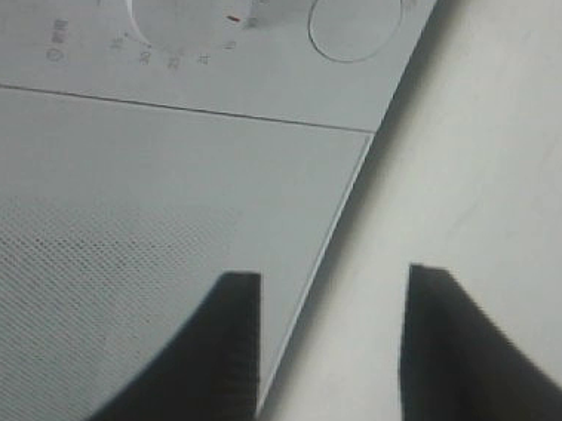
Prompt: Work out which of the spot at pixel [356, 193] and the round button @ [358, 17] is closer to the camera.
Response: The round button @ [358, 17]

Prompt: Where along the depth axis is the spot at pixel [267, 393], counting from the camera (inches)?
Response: About 16.2 in

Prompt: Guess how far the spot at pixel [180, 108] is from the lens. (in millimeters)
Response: About 260 mm

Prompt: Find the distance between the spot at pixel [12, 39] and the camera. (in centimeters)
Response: About 22.7 cm

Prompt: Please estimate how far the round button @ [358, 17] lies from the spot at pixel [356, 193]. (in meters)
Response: About 0.103 m

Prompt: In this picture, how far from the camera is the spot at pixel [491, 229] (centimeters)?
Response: About 24.9 cm

